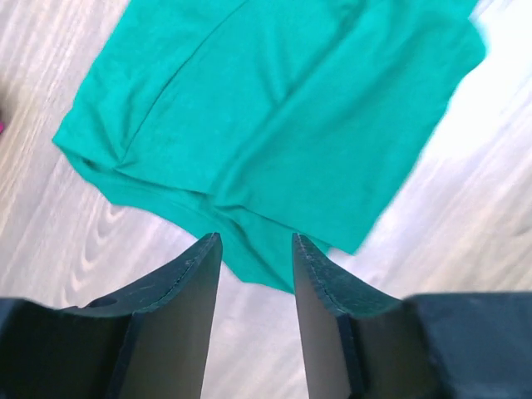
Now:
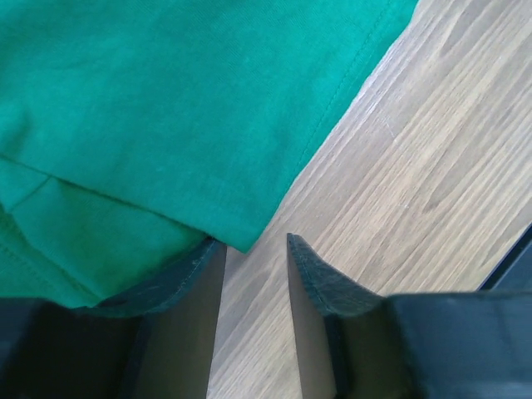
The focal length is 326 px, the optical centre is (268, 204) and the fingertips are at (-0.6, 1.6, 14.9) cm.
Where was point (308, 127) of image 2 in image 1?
[384, 182]
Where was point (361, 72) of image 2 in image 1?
[415, 148]
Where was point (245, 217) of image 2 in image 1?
[350, 234]
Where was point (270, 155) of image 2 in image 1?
[362, 199]
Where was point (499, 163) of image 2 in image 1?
out of view
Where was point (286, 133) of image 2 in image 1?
[370, 186]
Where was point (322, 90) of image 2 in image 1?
[390, 160]
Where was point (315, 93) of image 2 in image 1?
[386, 163]
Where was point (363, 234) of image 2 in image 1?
[453, 253]
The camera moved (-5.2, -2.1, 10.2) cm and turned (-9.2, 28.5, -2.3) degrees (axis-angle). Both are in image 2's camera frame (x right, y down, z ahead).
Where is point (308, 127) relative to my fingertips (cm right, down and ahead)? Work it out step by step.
In image 1: (384, 182)
Lens distortion: small
Without the rotation = (384, 182) rotated by (9.2, -28.5, 2.3) degrees = (219, 131)
Shift in x = 219 - 308 = -89 px
Pixels from centre = 219 - 268 = -49 px
Depth = (focal length · move right - pixels from centre · move ahead) / shift = (326 · (-5.2) - (-49) · 10.2) / (-89) = (-1695.2 - (-499.8)) / (-89) = -1195.4 / (-89) = 13.4 cm
Right of the camera = (x - centre x) · depth / focal length = (308 - 268) · 13.4 / 326 = 1.6 cm
Down from the camera = (y - centre y) · depth / focal length = (127 - 204) · 13.4 / 326 = -3.2 cm
From the fingertips = (right, down, depth) - fingertips = (1.6, -3.2, 13.4) - (-0.6, 1.6, 14.9) = (2.2, -4.8, -1.5) cm
Would closing now pinch that exact spot? no
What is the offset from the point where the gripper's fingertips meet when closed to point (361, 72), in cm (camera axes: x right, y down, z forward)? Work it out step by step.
In image 1: (415, 148)
Lens distortion: small
Without the rotation = (415, 148) rotated by (9.2, -28.5, 2.3) degrees = (249, 101)
Shift in x = 249 - 361 = -112 px
Pixels from centre = 249 - 268 = -19 px
Depth = (focal length · move right - pixels from centre · move ahead) / shift = (326 · (-5.2) - (-19) · 10.2) / (-112) = (-1695.2 - (-193.8)) / (-112) = -1501.4 / (-112) = 13.4 cm
Right of the camera = (x - centre x) · depth / focal length = (361 - 268) · 13.4 / 326 = 3.8 cm
Down from the camera = (y - centre y) · depth / focal length = (72 - 204) · 13.4 / 326 = -5.4 cm
From the fingertips = (right, down, depth) - fingertips = (3.8, -5.4, 13.4) - (-0.6, 1.6, 14.9) = (4.4, -7.0, -1.5) cm
Would closing now pinch that exact spot? no
